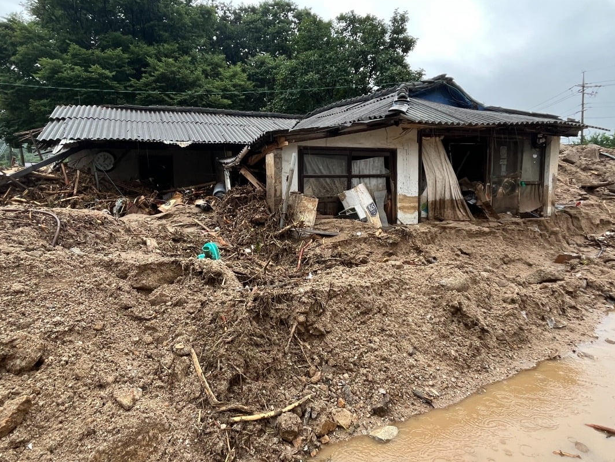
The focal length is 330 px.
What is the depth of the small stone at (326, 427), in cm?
320.1
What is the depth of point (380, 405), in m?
3.484
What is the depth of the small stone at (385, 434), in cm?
322.5
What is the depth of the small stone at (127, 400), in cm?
288.7
